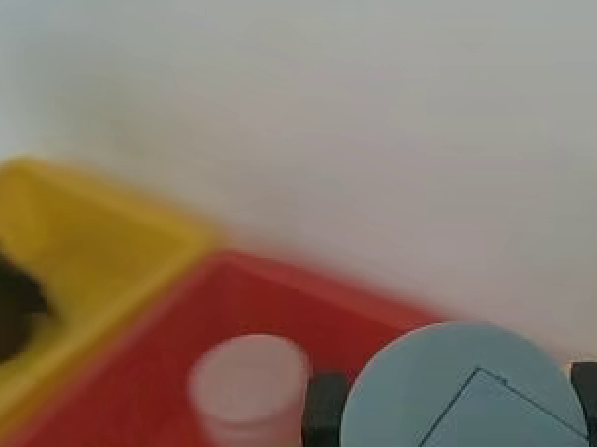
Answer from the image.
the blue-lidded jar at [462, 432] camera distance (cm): 14.0
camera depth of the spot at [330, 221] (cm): 42.5
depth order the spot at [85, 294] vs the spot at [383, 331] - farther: spot at [85, 294]
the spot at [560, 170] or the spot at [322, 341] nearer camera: spot at [560, 170]
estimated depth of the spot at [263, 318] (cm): 44.5
